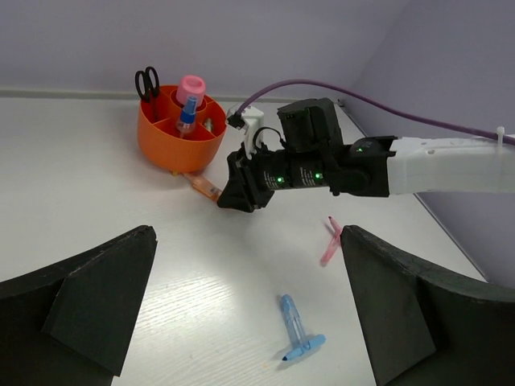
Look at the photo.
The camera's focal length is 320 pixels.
- What distance along the pointing axis separates the jaws from the blue pen @ x=301, y=345? Tell me briefly.
- Still 33 mm.
- Which way to the blue pen @ x=301, y=345 from the tool tip, left or right? Tell me briefly.
- Easy: right.
